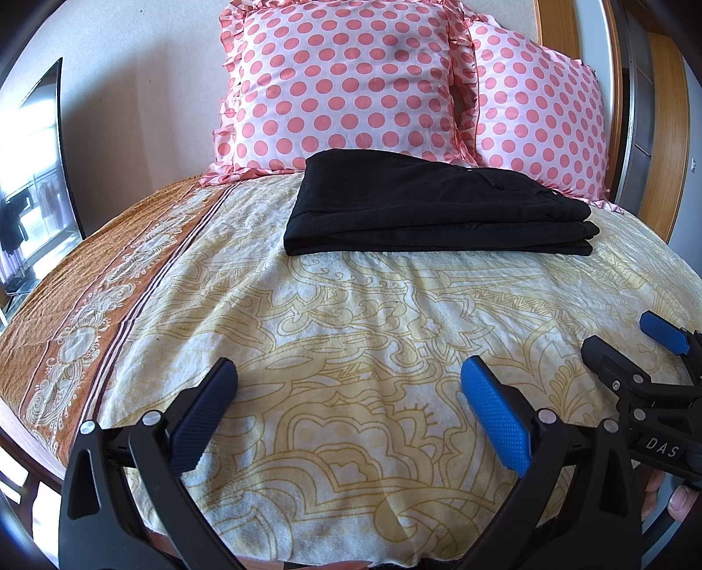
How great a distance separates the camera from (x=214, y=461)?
3.01 inches

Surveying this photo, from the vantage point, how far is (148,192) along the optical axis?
55.6cm

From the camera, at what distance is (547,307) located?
0.144 meters

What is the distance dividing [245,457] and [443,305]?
0.129m

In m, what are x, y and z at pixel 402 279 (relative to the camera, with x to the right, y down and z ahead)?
(0.033, -0.004, 0.171)

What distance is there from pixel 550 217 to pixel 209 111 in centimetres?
66.9

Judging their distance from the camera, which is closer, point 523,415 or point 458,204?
point 523,415

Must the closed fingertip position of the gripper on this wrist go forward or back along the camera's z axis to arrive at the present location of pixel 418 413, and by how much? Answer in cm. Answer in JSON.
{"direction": "back", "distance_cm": 3.3}

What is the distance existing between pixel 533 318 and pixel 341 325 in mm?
118

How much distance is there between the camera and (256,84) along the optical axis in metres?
0.360

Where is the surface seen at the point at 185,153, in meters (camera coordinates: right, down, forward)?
(-0.409, -0.327, 0.514)

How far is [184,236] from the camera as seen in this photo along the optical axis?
238 mm

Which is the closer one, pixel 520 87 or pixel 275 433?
pixel 275 433

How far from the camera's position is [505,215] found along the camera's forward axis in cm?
18.6

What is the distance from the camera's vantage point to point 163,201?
36.4 centimetres

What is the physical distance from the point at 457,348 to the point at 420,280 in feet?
0.196

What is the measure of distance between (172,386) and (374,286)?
12.7 cm

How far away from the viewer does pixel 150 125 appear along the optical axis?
0.449m

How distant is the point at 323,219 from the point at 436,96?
0.396 m

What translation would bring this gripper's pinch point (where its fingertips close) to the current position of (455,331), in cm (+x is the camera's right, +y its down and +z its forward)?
(5.5, -1.0, 0.3)

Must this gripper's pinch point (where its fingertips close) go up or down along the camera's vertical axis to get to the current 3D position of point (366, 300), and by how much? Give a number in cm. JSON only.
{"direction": "up", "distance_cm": 2.6}

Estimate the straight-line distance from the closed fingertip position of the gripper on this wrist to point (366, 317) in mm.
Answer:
24

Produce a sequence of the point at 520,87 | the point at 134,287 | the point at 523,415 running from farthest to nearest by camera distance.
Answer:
the point at 520,87, the point at 134,287, the point at 523,415

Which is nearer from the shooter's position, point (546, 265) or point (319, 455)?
point (319, 455)

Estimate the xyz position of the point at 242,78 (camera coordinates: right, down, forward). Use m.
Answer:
(-0.206, -0.394, 0.366)

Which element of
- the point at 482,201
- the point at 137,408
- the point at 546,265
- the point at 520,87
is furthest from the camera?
the point at 520,87

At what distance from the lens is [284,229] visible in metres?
0.235
